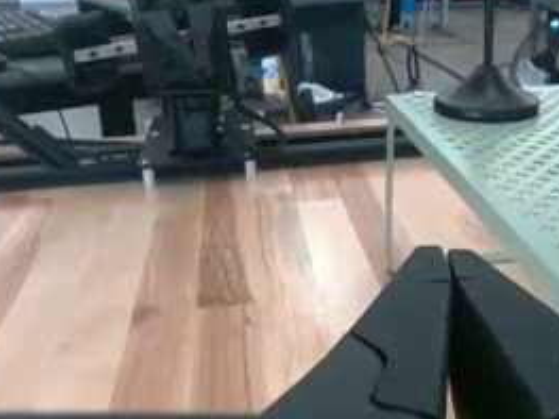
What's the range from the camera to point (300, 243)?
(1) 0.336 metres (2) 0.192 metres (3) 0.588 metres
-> 3
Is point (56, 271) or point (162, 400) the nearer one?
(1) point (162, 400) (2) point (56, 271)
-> 1
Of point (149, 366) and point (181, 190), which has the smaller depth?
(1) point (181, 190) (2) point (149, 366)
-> 2
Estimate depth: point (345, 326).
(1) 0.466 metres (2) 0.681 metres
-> 1
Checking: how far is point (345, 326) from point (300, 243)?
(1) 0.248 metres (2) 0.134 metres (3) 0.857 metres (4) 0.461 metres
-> 2
